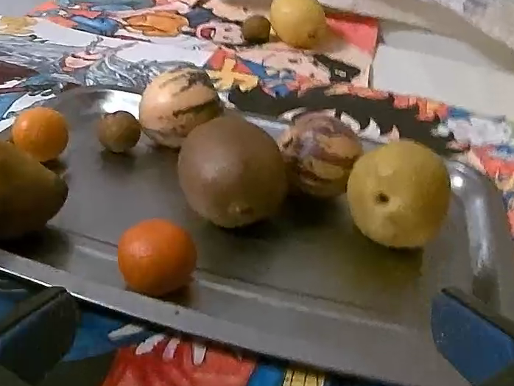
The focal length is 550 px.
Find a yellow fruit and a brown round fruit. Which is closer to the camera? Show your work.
Yellow fruit: at (298, 15), depth ≈ 53.0 cm
Brown round fruit: at (233, 178), depth ≈ 26.4 cm
Comparison: 26.4 < 53.0
Answer: brown round fruit
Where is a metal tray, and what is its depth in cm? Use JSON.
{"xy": [298, 288], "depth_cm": 24.9}
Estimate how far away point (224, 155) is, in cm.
26.9
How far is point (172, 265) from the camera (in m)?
0.23
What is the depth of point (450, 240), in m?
0.29
